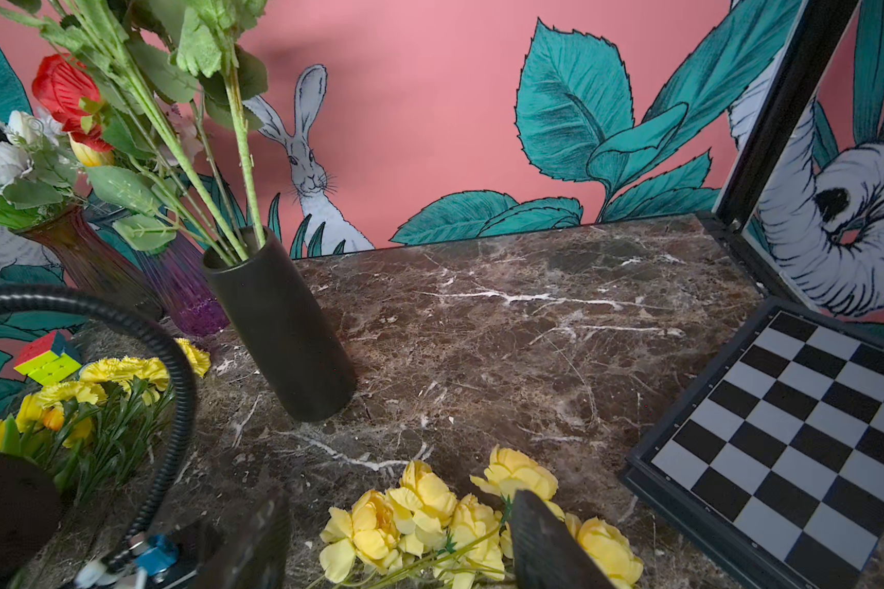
[request] Which way, and how far, should the hand shift sideways to be centered on the black vase located at 282,333?
1: 11 centimetres to the right 2: 11 centimetres to the left
[reply] 2
[request] Lateral offset, tool tip to the yellow heads located at 420,503? I need it in centimetres. Round it.
[reply] 2 centimetres to the right
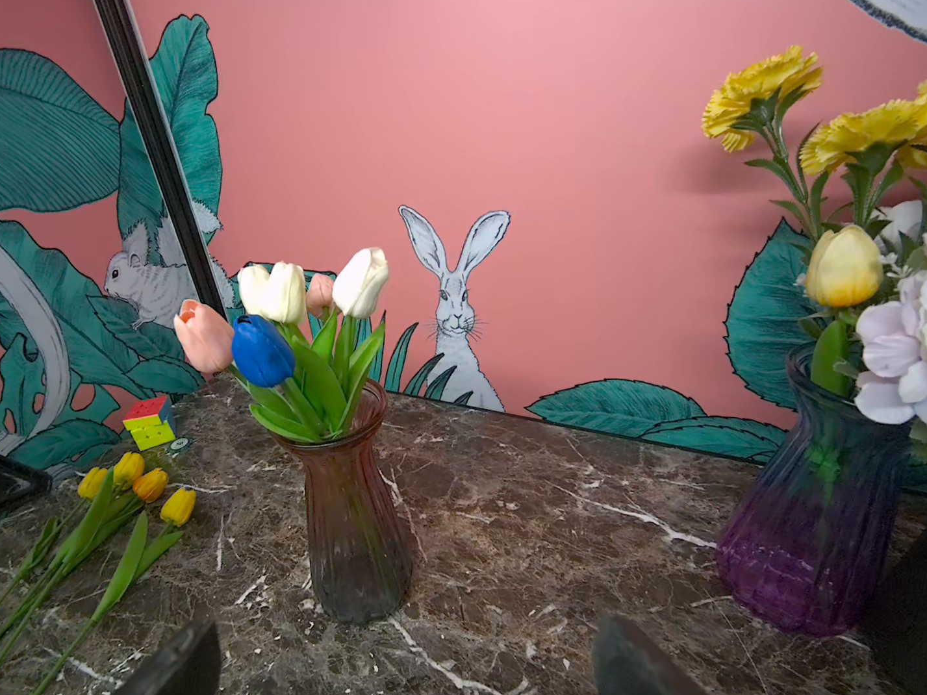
[request] Which way, and how far, should the hand shift sideways to be centered on the purple vase located at 810,553?
1: 32 centimetres to the right 2: 32 centimetres to the left
[reply] 1
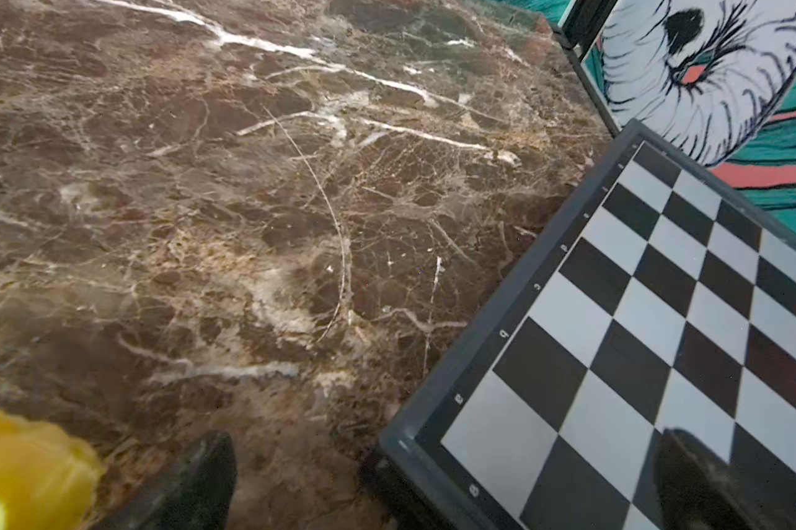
[request] Which way, and how far, should the hand shift sideways to be centered on the chessboard located at 656,311?
1: 9 centimetres to the right 2: 9 centimetres to the left
[reply] 1
